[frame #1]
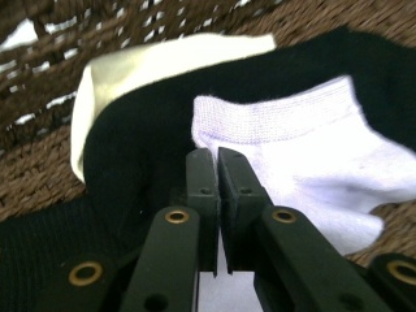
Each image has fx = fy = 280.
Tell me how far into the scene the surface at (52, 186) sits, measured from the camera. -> 14.2 cm
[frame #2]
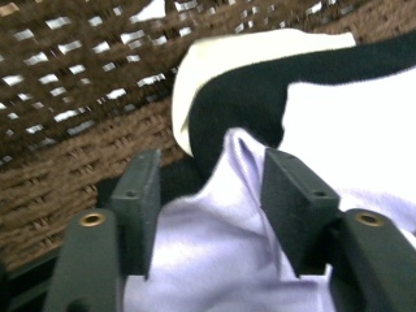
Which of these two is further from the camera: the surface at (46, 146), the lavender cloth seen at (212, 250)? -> The surface at (46, 146)
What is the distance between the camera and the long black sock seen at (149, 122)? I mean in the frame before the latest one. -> 12.7 cm
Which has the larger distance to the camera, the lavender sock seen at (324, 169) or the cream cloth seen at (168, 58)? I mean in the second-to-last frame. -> The cream cloth
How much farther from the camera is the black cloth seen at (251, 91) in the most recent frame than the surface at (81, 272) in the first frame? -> 9.2 cm
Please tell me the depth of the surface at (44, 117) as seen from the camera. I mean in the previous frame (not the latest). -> 14.9 cm
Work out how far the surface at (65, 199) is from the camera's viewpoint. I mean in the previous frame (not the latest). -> 14.1 cm
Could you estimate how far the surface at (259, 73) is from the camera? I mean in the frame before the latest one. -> 13.1 cm
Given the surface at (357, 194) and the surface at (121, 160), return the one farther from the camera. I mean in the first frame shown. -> The surface at (121, 160)
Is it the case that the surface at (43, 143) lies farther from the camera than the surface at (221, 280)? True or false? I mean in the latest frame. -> True
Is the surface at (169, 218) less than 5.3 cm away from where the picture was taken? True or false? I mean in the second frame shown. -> False
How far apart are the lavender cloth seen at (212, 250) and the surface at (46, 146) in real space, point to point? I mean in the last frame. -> 11.2 cm
